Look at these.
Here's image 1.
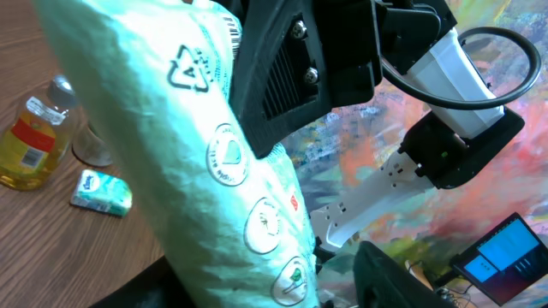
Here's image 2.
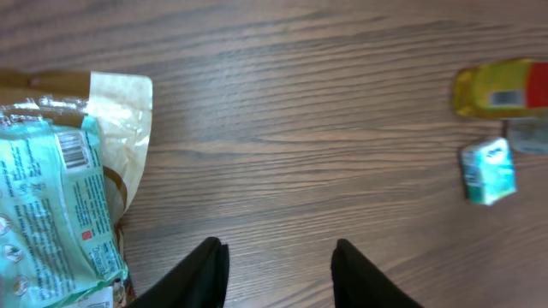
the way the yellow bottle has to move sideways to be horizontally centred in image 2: left.
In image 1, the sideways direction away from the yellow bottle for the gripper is right.
